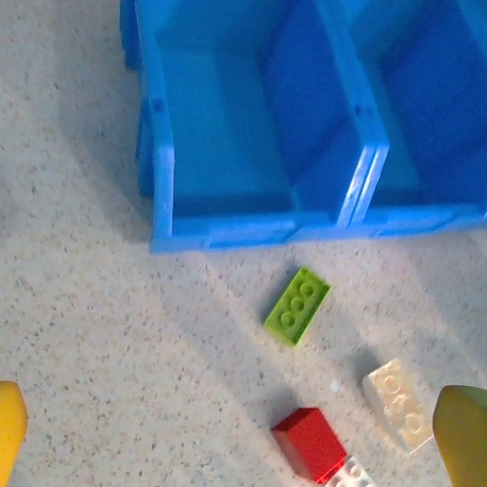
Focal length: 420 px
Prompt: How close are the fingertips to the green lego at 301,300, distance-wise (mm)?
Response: 257

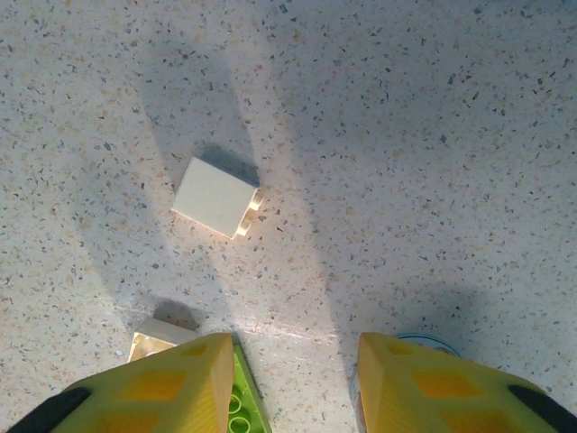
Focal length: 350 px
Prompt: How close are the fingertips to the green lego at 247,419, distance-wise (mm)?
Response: 151

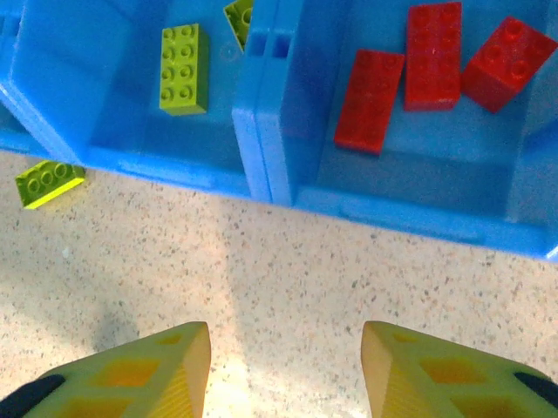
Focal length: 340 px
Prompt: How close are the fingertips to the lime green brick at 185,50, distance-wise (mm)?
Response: 238

